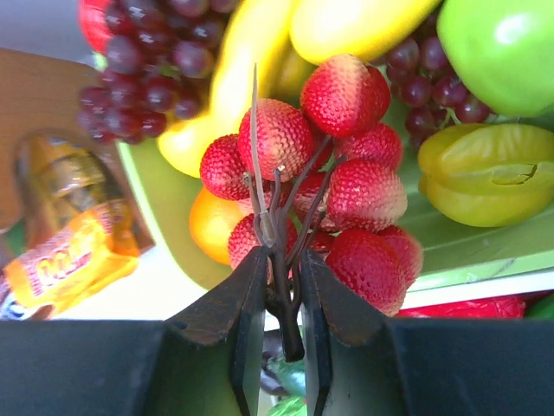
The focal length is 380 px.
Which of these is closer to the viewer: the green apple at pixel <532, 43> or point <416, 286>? Closer: the green apple at pixel <532, 43>
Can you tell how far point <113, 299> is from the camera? About 44.0 cm from the camera.
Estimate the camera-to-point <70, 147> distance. 32.8 cm from the camera.
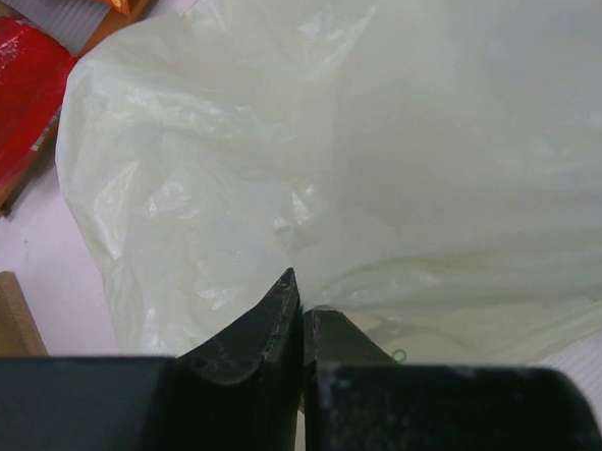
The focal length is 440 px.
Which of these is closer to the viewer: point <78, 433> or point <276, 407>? Closer: point <78, 433>
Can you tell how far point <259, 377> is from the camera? About 6.2 cm from the camera.
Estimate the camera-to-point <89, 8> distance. 41.0 cm from the camera.
